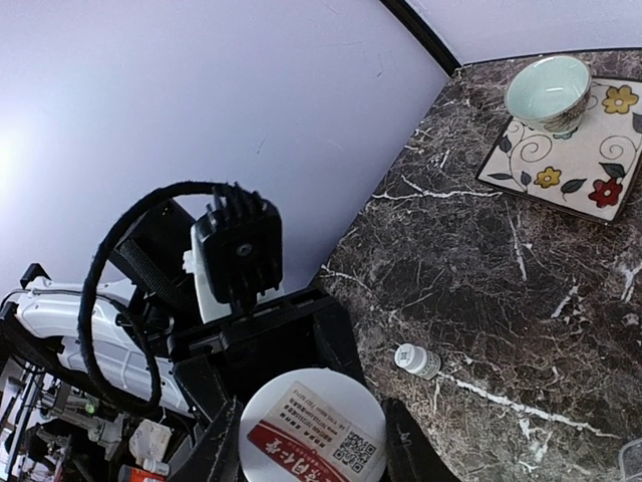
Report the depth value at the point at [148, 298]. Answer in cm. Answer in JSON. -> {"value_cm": 25.1}
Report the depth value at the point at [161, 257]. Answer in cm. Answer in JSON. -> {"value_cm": 21.8}
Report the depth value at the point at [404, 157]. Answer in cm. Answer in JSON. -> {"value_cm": 61.4}
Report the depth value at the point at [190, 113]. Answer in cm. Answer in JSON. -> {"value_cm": 53.6}
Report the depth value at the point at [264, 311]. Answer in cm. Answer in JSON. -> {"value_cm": 18.7}
